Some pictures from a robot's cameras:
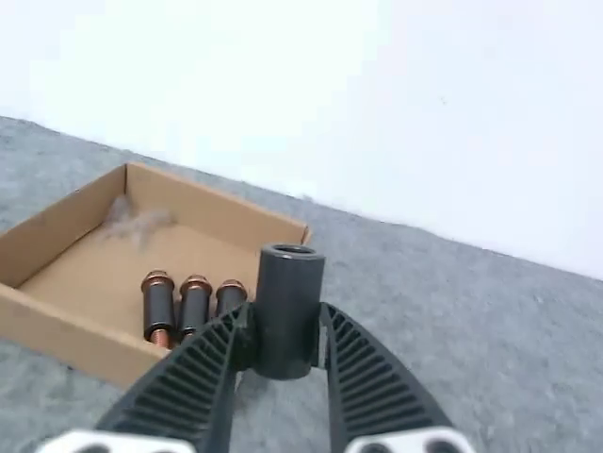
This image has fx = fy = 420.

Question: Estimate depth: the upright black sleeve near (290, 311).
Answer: 0.120 m

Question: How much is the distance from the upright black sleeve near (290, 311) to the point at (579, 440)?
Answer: 0.345 m

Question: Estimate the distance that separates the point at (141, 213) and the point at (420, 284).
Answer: 0.290 m

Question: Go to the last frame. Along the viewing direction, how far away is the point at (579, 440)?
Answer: 0.339 m

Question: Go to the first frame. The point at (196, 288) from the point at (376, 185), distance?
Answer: 0.268 m

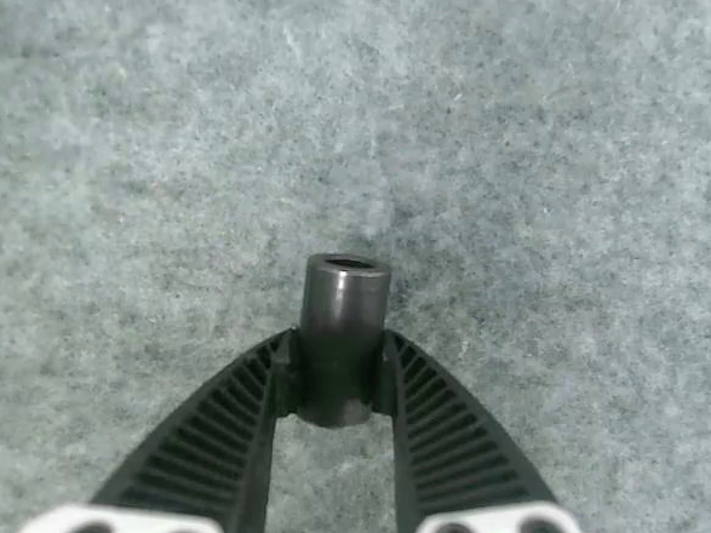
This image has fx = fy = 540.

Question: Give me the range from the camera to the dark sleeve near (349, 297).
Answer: 0.119 m

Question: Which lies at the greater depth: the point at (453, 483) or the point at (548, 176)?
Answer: The point at (548, 176)

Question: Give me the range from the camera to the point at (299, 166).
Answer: 0.153 m

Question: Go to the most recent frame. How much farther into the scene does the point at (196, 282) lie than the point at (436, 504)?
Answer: 0.065 m

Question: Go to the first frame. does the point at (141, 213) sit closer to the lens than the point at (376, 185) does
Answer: Yes

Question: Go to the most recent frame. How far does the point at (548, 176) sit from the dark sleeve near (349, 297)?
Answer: 0.076 m

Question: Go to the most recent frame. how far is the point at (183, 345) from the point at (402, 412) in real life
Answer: 0.070 m

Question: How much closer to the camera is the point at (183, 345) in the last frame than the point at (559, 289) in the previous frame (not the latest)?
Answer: 0.366 m

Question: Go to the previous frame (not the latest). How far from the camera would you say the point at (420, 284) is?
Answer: 0.450 m

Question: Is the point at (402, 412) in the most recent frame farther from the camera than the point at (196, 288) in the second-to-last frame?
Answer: No

